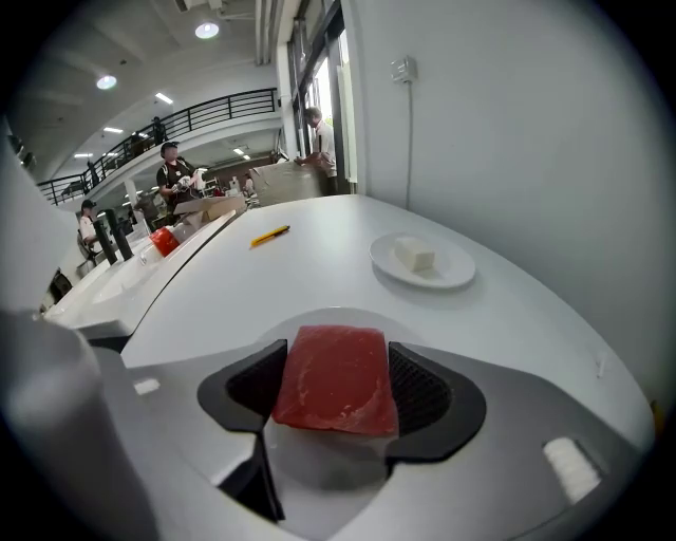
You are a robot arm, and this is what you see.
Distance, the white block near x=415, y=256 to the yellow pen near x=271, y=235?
11.3 inches

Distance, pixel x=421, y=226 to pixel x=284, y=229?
12.5 inches

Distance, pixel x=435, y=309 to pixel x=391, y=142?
25.6 inches

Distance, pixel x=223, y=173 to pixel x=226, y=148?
29.9 inches

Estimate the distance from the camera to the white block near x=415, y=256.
6.9 inches

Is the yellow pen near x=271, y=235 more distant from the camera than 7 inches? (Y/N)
Y

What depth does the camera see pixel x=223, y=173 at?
148.3 inches

